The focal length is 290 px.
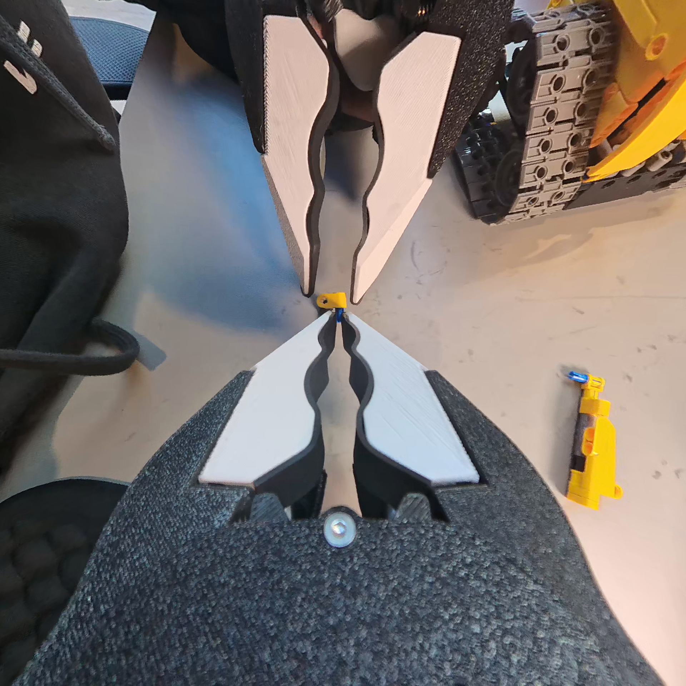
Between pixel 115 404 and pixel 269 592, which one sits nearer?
pixel 269 592

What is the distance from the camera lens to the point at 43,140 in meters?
0.142

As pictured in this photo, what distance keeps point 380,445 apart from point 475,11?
5.36 inches

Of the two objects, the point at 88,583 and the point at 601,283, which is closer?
the point at 88,583

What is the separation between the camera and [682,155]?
15.7 centimetres

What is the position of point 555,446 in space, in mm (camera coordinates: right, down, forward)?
(121, 59, 164)

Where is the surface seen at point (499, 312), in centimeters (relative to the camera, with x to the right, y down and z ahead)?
(9.8, -1.9, 18.1)

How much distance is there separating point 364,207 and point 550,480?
176mm

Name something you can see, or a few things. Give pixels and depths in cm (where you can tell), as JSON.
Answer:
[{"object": "big yellow toy digger", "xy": [579, 111], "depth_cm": 14.0}, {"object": "black bag", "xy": [48, 185], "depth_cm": 14.3}, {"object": "blue pin", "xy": [339, 315]}]

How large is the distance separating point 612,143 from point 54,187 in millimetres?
293

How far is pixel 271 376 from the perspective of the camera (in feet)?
0.306

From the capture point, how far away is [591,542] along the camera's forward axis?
0.505 feet

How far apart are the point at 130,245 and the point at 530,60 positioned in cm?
24.2

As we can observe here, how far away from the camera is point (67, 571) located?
12.8 cm

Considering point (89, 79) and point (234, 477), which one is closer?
point (234, 477)

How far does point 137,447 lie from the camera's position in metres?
0.159

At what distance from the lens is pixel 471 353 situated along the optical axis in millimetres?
175

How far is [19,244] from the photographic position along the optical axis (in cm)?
13.8
